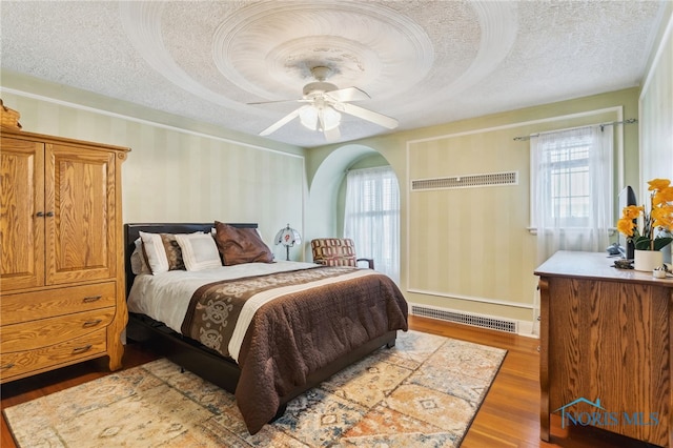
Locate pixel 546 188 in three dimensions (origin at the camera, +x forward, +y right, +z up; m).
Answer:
(3.20, 2.11, 0.35)

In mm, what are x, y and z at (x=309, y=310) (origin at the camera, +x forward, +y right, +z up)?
(2137, -180, -582)

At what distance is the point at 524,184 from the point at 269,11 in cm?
294

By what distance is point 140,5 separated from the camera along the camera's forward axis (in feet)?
5.79

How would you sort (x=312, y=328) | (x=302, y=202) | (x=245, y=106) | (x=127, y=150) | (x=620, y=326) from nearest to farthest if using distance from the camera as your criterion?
(x=620, y=326), (x=312, y=328), (x=127, y=150), (x=245, y=106), (x=302, y=202)

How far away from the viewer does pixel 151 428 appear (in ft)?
5.94

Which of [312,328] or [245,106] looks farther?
[245,106]

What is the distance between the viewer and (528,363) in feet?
8.73

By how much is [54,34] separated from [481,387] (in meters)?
3.69

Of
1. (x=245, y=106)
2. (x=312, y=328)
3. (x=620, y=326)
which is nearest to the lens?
(x=620, y=326)

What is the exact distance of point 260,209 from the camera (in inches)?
175

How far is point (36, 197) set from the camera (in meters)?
2.24

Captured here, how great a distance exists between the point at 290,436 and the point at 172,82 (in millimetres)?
2823

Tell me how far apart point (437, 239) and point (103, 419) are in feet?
11.5

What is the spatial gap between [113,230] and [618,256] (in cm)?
391

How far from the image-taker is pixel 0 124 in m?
2.11

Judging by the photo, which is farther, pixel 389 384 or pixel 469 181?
pixel 469 181

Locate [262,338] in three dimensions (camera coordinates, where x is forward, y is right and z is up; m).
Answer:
(1.80, -0.42, -0.65)

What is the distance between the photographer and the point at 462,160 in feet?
12.4

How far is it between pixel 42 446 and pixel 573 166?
4.44 metres

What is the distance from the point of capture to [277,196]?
466cm

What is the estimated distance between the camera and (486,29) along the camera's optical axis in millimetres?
1994

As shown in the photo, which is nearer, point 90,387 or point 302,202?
point 90,387
